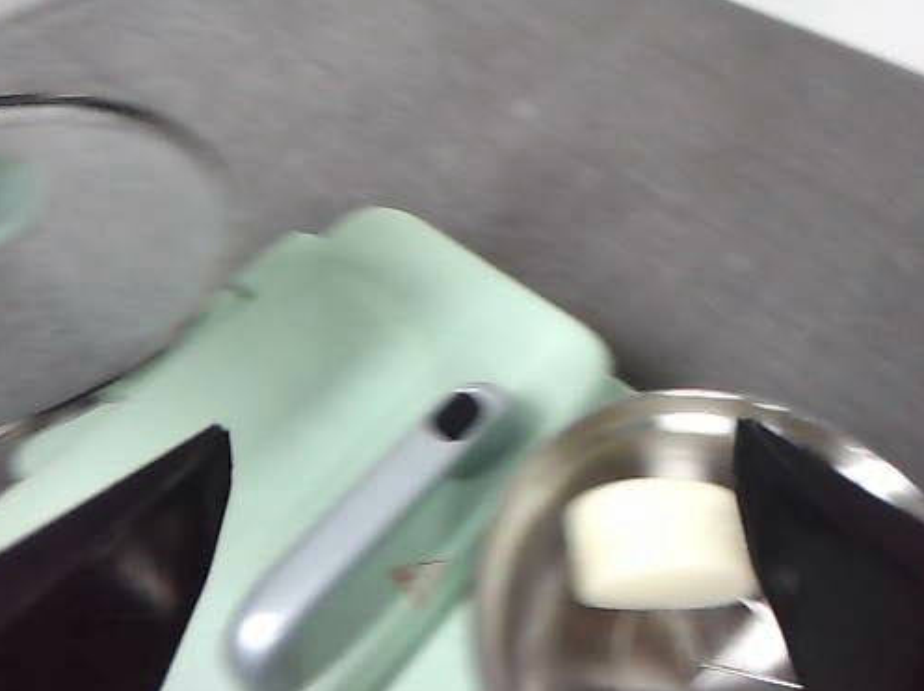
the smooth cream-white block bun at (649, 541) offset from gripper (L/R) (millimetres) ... right: 56
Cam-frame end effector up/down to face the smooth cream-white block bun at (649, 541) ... down
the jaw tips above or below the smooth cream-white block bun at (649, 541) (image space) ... above
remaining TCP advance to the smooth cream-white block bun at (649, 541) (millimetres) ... 123
